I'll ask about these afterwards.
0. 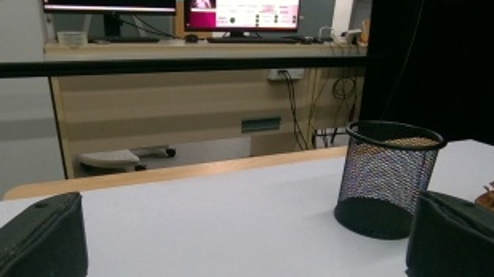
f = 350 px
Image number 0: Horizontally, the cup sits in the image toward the right.
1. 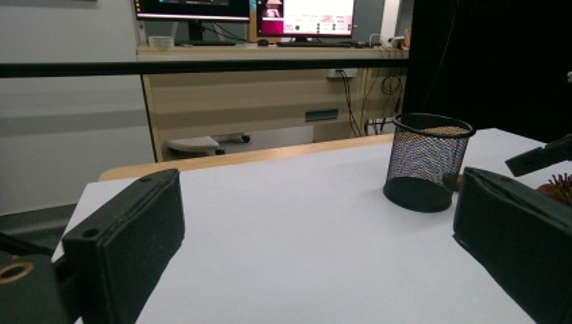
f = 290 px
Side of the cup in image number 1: right.
